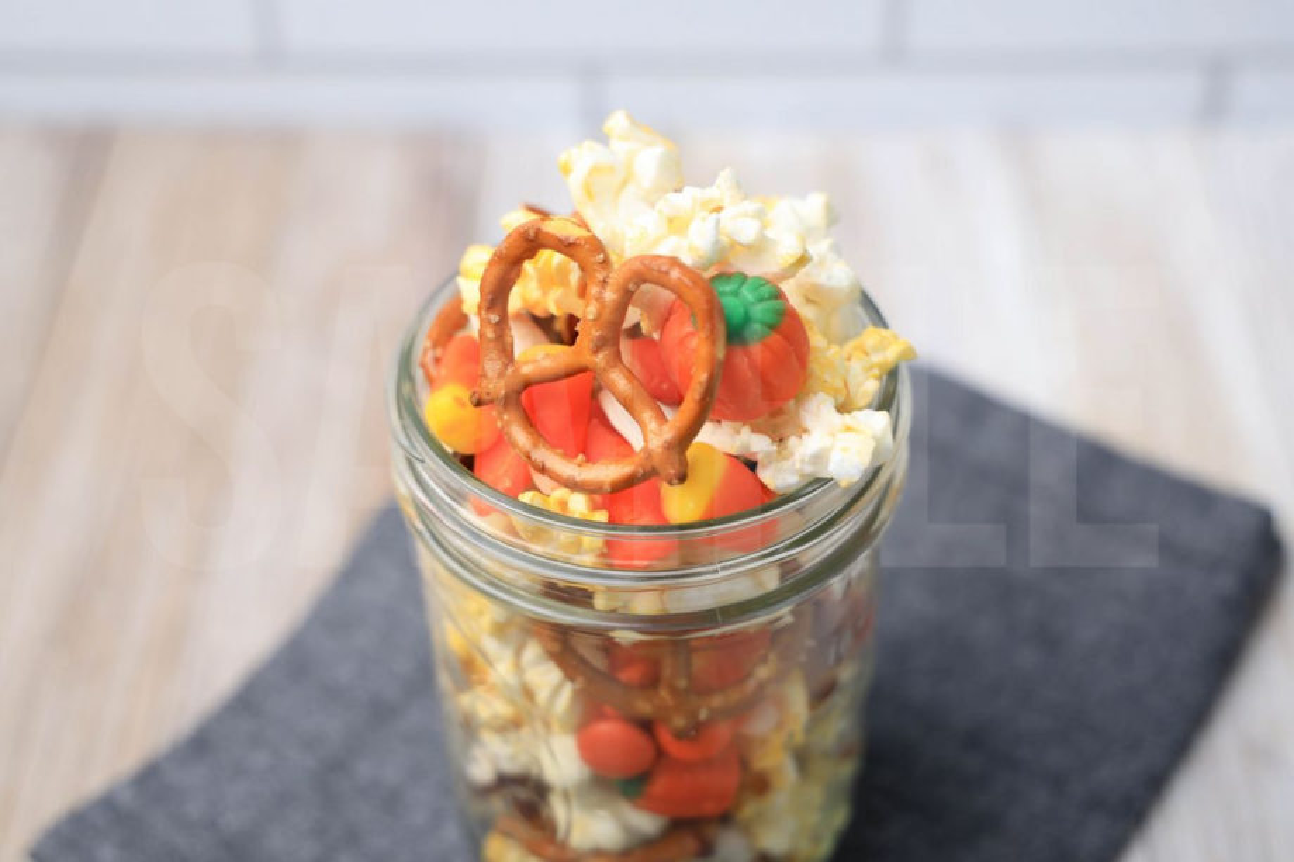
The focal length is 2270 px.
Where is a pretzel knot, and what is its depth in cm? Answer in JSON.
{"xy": [597, 355], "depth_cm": 31.9}
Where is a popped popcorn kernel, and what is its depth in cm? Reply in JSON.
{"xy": [561, 536], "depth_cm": 32.9}
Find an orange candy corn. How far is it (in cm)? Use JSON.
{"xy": [457, 400], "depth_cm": 34.2}
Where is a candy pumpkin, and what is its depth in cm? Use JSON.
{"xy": [748, 348], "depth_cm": 31.8}
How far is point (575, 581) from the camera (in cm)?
33.4
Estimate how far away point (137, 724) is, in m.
0.439
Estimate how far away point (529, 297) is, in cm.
34.2
